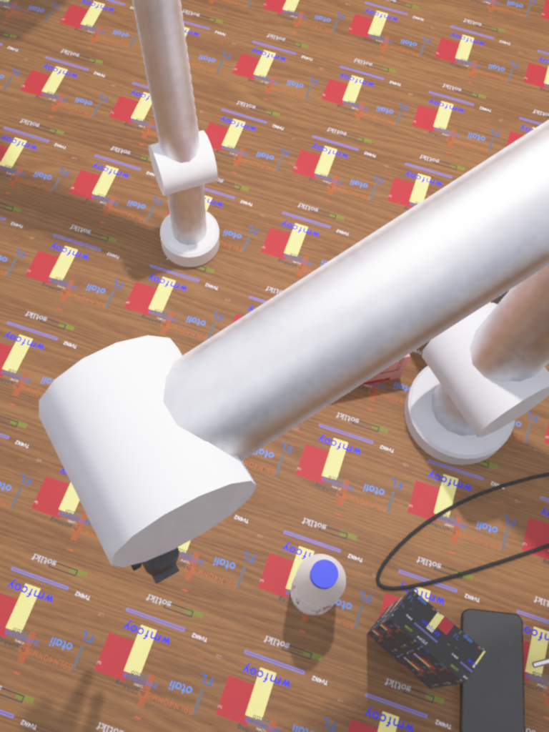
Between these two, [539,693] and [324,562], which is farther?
[539,693]

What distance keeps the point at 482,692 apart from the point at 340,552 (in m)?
0.23

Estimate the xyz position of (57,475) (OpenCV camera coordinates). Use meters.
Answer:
(-0.278, 0.141, 1.051)

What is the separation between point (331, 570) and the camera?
0.88 m

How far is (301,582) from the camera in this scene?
90.9 cm

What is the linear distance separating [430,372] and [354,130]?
1.432 feet

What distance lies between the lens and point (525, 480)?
107.1cm

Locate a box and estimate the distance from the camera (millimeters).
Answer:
(426, 642), 835 millimeters

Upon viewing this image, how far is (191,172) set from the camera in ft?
3.28

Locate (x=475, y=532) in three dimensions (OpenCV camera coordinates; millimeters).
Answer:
(257, 212, 1045)

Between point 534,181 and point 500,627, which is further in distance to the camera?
point 500,627

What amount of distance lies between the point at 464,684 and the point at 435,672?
11.2cm

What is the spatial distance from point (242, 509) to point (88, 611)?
0.730 ft

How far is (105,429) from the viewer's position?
519 mm

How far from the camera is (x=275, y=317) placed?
0.53m

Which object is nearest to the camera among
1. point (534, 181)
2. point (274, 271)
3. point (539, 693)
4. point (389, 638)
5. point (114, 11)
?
point (534, 181)

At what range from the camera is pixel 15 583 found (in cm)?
99.6

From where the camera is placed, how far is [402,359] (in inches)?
41.91
